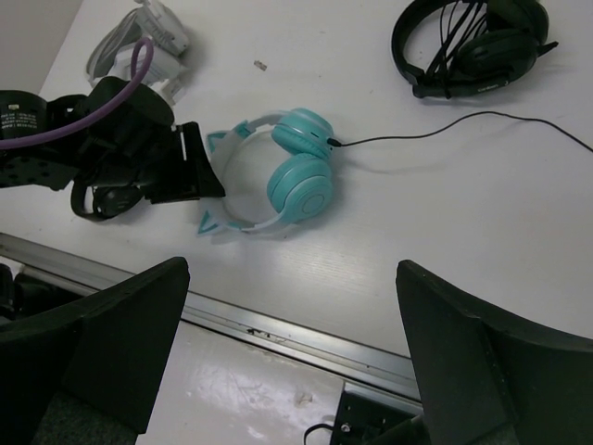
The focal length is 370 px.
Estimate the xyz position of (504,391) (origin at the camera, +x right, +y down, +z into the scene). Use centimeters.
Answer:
(3.8, 3.3, 6.9)

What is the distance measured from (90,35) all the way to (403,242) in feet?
2.688

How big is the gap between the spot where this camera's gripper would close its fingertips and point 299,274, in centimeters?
33.8

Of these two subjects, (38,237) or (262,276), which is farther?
(38,237)

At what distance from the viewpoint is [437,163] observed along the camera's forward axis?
1.529 ft

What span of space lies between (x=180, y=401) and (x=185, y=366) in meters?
0.044

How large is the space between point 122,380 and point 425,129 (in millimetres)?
471

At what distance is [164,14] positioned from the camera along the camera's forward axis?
1.941 ft

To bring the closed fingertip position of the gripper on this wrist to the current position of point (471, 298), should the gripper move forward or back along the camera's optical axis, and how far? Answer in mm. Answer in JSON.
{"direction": "back", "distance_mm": 49}

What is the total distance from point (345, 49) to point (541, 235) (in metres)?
0.383

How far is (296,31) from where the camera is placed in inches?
23.88

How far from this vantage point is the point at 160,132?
360 mm

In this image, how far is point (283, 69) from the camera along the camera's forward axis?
59.3 centimetres

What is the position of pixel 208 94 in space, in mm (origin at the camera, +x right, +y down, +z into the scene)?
(-167, -219, 630)

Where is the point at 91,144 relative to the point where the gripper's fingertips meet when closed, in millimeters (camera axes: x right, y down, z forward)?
(-186, -87, 174)

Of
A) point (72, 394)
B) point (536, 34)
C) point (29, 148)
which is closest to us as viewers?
point (72, 394)

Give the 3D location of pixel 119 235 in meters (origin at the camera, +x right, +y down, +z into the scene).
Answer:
(-0.311, 0.025, 0.605)

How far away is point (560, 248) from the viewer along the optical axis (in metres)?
0.395

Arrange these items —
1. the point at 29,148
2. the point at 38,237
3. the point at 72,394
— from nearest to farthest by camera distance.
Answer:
the point at 72,394
the point at 29,148
the point at 38,237

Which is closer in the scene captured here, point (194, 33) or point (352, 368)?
point (352, 368)

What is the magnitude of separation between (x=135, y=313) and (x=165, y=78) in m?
0.610

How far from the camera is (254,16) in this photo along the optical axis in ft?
2.132

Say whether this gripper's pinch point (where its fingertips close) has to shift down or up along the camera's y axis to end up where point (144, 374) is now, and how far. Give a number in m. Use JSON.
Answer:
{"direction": "down", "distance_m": 0.028}

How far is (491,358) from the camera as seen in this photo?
7.3 centimetres

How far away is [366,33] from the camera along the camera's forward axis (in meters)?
0.560

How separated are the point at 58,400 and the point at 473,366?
88mm

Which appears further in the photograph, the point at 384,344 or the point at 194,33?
the point at 194,33
